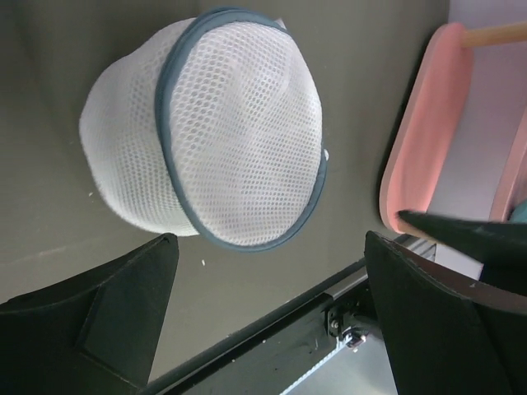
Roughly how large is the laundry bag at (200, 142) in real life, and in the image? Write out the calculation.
Actual size ≈ 18.8 cm
Opposite edges: (94, 179), (319, 102)
Size in pixels = sqrt((319 - 94)^2 + (179 - 102)^2) = 238 px
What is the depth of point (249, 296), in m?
0.427
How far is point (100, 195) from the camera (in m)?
0.282
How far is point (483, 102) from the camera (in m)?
0.638
